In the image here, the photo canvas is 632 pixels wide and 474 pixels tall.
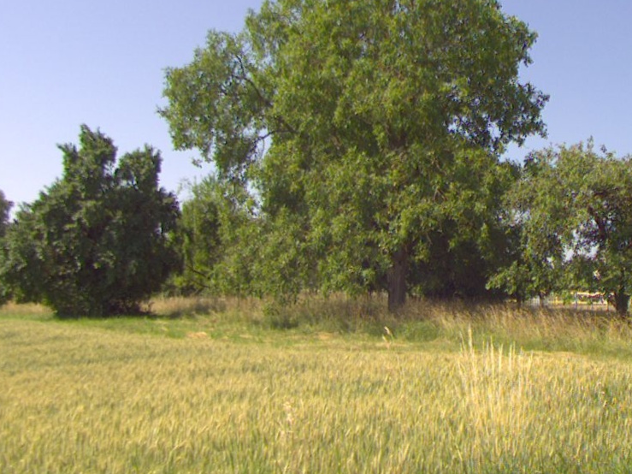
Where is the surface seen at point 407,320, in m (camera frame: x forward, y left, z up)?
(26.42, -2.90, -2.52)

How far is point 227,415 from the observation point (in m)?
6.38

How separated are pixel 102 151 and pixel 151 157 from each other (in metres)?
2.16

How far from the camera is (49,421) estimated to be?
661 centimetres

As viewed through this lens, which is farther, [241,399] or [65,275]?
[65,275]

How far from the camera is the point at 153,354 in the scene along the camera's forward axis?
13.5 metres

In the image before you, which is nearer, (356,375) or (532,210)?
(356,375)

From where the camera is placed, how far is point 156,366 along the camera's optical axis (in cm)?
1122

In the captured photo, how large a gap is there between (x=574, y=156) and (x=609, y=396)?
19.1 meters

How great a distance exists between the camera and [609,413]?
23.0 feet

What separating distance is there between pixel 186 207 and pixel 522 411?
4093 cm

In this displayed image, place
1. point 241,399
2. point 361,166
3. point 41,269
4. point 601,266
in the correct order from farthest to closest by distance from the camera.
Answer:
point 41,269, point 361,166, point 601,266, point 241,399

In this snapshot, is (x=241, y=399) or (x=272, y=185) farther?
(x=272, y=185)

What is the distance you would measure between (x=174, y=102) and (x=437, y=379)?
24308 millimetres

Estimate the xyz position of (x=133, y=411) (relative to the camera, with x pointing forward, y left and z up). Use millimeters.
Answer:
(7491, 1564, -1459)

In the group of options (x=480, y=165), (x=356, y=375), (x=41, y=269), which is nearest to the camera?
(x=356, y=375)

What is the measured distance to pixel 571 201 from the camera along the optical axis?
23.2 metres

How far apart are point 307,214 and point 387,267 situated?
5478 mm

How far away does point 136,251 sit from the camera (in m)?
34.5

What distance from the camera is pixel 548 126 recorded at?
32730mm

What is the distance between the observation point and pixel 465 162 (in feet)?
87.2

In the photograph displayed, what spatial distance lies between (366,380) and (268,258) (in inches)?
925

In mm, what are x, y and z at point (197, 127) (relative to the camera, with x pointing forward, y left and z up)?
(36570, 4899, 4417)
